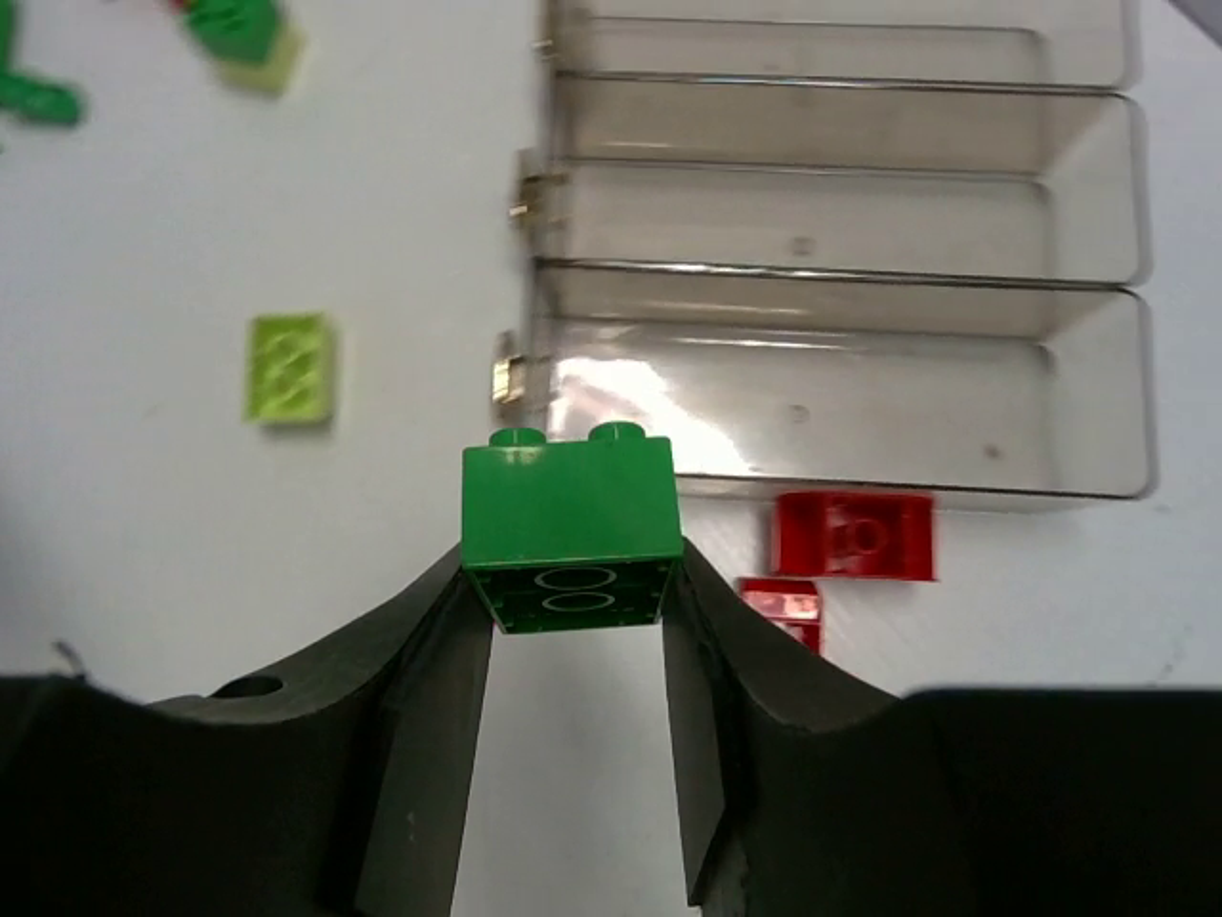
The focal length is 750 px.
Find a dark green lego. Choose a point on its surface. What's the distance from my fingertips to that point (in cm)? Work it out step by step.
Where the fingertips would meet: at (579, 553), depth ≈ 14.9 cm
Dark green lego: at (569, 524), depth ≈ 11.0 cm
Forward = object depth - fingertip depth = 11.0 - 14.9 = -3.9 cm
Right of the fingertips ≈ 0.0 cm
Down from the fingertips ≈ -0.9 cm
Total distance = √(forward² + right² + down²) = √((-3.9)² + 0.0² + (-0.9)²) = 4.0 cm
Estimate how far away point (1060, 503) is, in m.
0.294
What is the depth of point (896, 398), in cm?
32.8
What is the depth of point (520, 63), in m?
0.362
